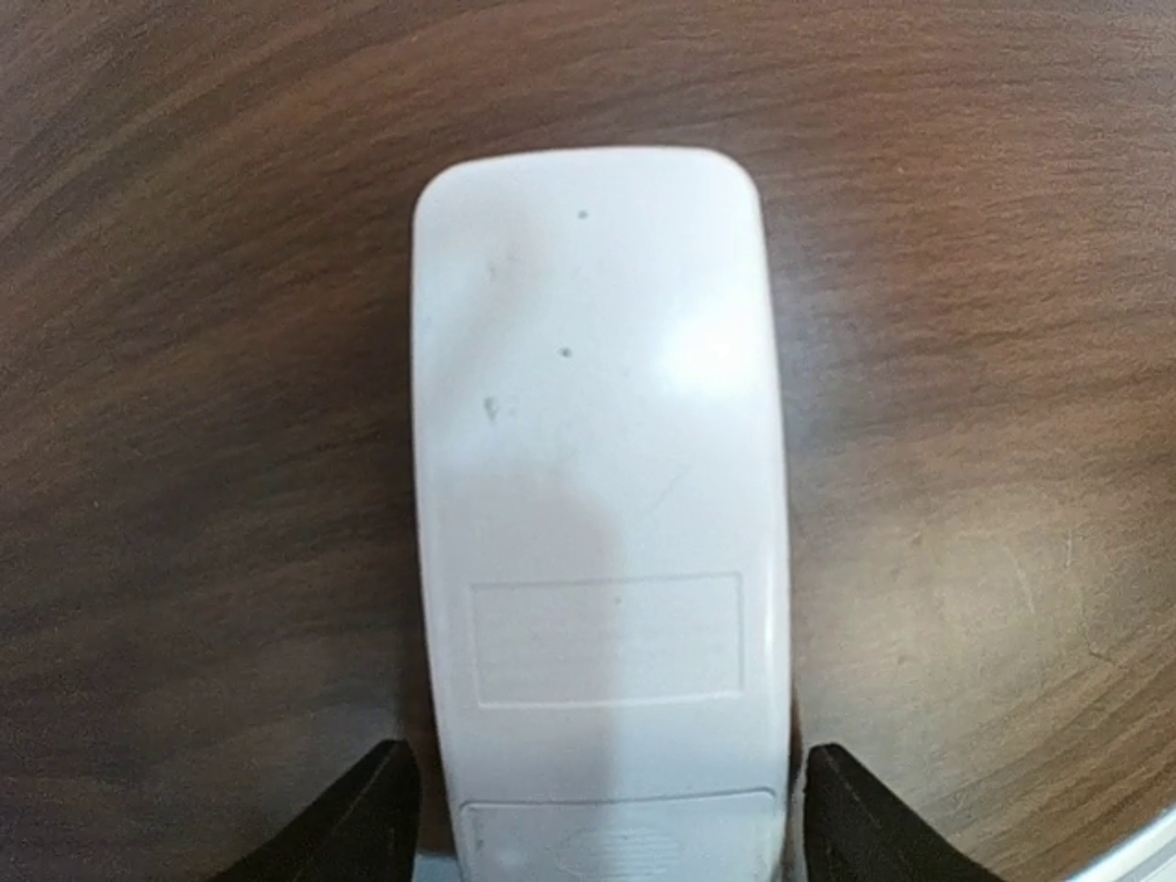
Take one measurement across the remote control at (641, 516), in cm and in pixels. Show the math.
True size ≈ 5.3 cm
Edges: (417, 528), (787, 509)
Size in pixels = √((787 − 417)² + (528 − 509)²) = 370 px
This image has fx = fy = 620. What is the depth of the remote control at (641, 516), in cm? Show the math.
Distance = focal length × true size / size in pixels = 620 × 5.3 / 370 = 8.9 cm
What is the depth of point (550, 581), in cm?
8.3
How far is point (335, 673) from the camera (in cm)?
10.1
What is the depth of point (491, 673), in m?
0.083
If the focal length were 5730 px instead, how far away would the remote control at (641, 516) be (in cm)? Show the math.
Distance = focal length × true size / size in pixels = 5730 × 5.3 / 370 = 82.1 cm
